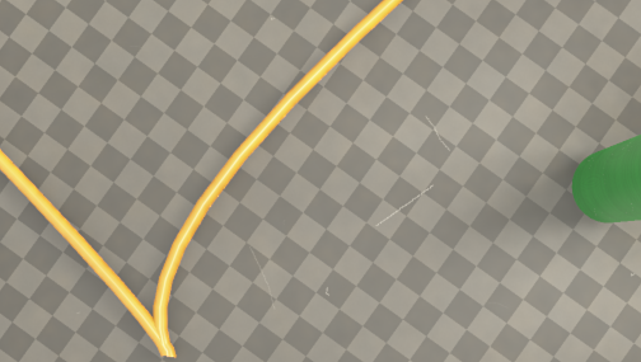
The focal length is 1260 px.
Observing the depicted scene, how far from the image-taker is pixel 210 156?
1.576ft

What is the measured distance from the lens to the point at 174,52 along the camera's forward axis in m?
0.483

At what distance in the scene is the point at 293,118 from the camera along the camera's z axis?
48.0 centimetres

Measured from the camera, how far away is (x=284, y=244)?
0.478 meters

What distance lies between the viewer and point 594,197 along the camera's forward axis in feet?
1.427

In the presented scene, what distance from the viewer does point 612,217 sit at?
1.441ft

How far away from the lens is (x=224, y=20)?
19.00 inches

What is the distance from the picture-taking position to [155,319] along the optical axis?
473 millimetres

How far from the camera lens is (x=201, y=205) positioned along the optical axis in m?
0.474
